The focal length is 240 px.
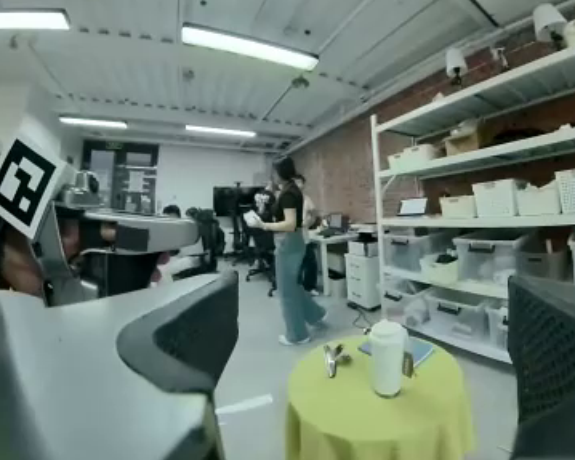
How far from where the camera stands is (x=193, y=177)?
6.301 metres

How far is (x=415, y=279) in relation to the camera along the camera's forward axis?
5.564ft

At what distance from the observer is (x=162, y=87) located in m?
3.728

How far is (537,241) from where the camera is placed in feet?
3.137

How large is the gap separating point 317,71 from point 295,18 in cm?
94.9

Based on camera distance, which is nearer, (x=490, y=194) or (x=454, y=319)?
(x=490, y=194)

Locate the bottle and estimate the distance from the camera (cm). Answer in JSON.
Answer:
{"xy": [388, 359], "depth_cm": 58.6}

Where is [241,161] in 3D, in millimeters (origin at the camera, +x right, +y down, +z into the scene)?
(-1294, -1781, 6510)

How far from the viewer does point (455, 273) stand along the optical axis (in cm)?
134.2

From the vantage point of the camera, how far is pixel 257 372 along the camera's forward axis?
1936mm

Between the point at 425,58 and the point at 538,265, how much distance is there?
2.656 meters

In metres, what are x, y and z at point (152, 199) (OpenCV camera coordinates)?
(-3.402, -0.613, 6.153)

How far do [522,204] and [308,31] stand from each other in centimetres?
267.5

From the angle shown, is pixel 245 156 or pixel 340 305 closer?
pixel 340 305

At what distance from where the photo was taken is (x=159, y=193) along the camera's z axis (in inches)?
241.78

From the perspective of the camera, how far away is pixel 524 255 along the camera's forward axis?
0.914m

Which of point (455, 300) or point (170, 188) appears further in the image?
point (170, 188)

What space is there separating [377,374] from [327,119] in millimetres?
4539
